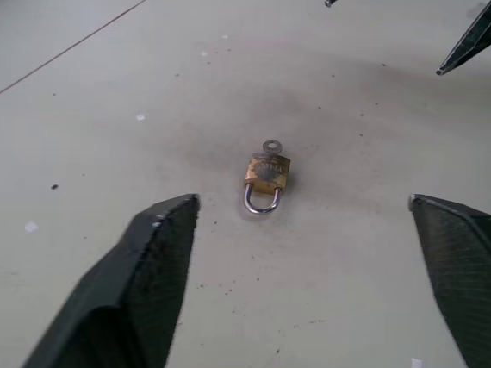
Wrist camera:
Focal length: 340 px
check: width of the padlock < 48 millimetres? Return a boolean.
True
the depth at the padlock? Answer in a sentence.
The z-distance from the camera to the padlock is 194 millimetres.
